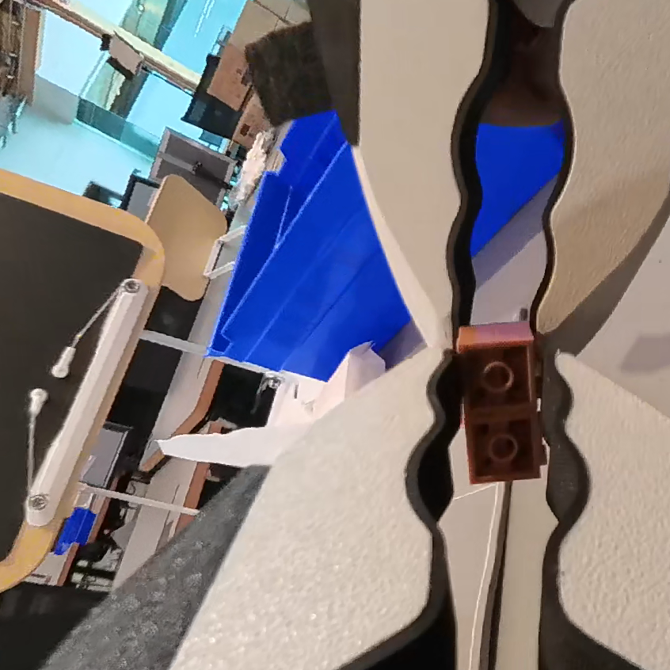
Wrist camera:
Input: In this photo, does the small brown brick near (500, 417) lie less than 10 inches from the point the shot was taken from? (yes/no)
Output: yes
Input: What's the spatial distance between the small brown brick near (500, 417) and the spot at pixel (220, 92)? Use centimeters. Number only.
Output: 301.7
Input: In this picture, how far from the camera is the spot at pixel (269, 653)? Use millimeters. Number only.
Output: 68
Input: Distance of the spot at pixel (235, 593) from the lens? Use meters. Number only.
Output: 0.076
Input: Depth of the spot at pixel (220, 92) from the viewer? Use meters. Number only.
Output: 2.948
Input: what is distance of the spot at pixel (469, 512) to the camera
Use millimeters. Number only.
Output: 281
